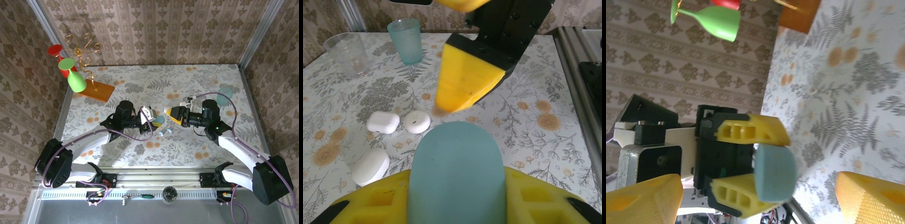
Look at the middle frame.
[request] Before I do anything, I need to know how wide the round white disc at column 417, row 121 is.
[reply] About 48 mm
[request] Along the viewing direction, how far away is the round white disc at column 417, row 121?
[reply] About 326 mm
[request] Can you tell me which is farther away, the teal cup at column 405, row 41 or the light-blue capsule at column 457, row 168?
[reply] The teal cup
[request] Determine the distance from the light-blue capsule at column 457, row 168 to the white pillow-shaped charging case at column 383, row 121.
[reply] About 290 mm
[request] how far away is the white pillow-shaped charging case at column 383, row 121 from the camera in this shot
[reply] About 332 mm
